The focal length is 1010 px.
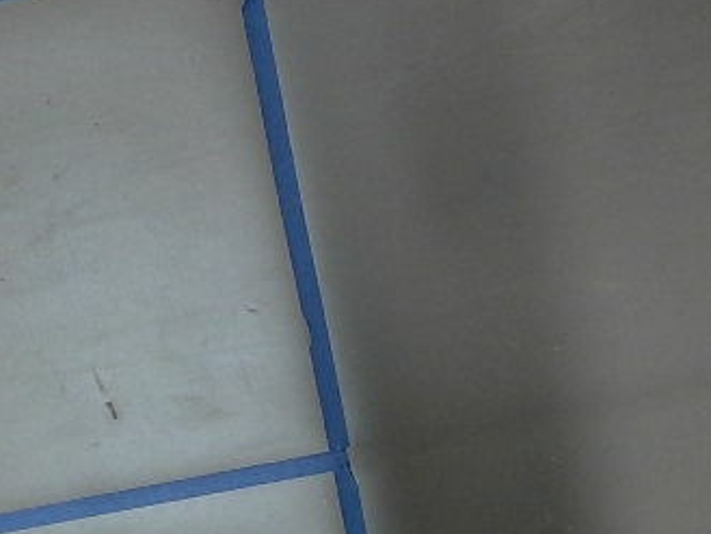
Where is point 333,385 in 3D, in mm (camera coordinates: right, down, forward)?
(-10, 54, 459)

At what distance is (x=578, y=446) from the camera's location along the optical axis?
468mm

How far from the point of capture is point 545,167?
0.448 meters

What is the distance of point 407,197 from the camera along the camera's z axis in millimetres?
447

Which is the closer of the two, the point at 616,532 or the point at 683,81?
the point at 683,81

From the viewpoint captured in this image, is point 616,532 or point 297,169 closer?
point 297,169

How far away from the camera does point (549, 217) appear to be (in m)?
0.451

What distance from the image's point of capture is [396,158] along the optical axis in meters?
0.445

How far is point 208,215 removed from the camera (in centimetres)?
44.5

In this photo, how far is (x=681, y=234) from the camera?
454 mm

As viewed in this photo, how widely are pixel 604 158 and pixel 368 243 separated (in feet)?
0.353

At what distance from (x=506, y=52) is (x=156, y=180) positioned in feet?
0.524

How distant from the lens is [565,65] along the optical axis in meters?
0.441

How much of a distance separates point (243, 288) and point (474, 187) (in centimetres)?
11.1

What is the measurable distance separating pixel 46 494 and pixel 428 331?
19.4cm

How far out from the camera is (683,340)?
0.462m

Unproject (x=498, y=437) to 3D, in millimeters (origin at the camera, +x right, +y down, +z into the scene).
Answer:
(65, 79, 466)

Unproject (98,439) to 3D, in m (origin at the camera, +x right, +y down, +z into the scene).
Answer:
(-0.119, 0.080, 0.459)

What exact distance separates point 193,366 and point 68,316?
0.200 feet

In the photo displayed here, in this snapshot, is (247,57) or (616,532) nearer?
(247,57)

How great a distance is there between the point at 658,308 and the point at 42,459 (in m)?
0.289
